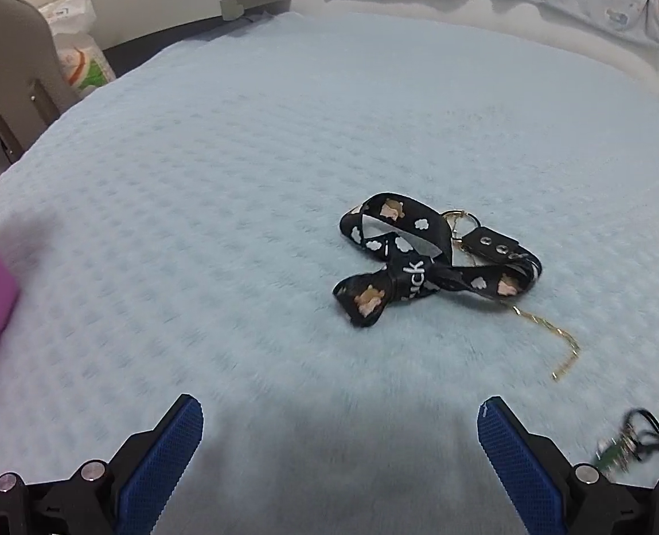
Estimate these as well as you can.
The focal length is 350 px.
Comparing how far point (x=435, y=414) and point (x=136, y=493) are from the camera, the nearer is point (x=136, y=493).
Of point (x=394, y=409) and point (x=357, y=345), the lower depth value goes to point (x=394, y=409).
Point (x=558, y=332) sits 15.6 centimeters from the camera.
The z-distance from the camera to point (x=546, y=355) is 14.8 centimeters.
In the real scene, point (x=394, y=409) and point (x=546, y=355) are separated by 8.4 centimeters, point to point.
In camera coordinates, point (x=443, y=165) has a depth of 25.6 centimeters.
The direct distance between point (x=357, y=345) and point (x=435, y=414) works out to 4.8 centimeters.
